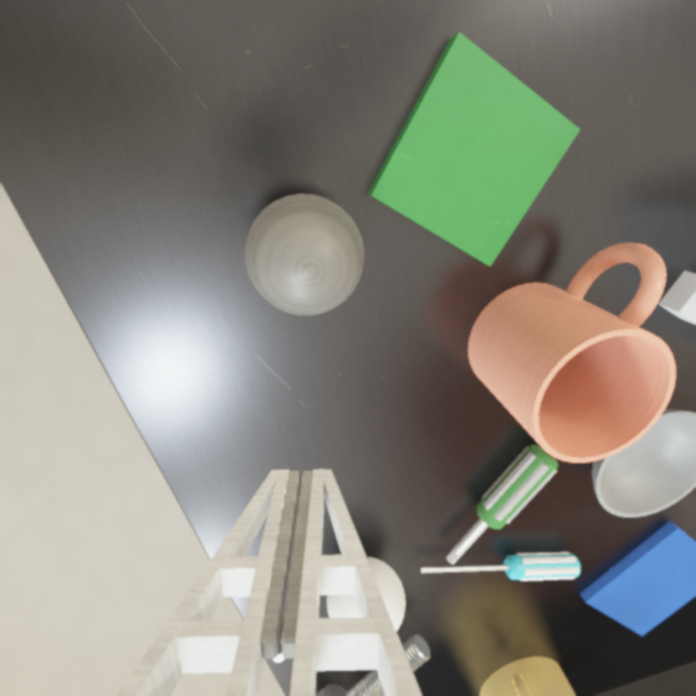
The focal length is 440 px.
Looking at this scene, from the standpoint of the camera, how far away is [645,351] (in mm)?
229

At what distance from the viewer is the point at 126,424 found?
1.203 m

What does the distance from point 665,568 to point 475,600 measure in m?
0.180

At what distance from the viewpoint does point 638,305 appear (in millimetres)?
212

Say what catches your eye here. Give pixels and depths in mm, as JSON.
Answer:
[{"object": "mug", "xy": [594, 379], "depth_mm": 270}, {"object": "screwdriver", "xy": [510, 494], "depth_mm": 317}, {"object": "block", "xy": [682, 297], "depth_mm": 281}, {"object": "tile", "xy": [472, 152], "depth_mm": 226}, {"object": "bolt", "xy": [372, 681], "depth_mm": 373}, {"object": "ball", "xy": [305, 254], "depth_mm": 186}]

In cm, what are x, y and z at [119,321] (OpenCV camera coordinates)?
(-12.4, -1.4, 24.1)

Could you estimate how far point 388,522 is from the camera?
336 mm

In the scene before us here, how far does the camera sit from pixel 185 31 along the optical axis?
0.194 meters

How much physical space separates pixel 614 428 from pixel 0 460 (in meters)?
1.452

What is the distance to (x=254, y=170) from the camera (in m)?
0.221

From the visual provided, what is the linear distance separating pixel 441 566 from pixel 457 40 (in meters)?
0.361

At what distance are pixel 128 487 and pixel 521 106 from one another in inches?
54.77

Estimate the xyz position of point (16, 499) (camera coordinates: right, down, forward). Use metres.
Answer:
(-0.927, 0.423, 1.242)

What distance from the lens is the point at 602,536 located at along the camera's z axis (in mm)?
385

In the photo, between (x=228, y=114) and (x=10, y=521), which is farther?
(x=10, y=521)

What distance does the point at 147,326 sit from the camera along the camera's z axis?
0.801 ft

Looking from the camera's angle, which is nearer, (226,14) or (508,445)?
(226,14)

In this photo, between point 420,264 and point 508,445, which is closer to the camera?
point 420,264
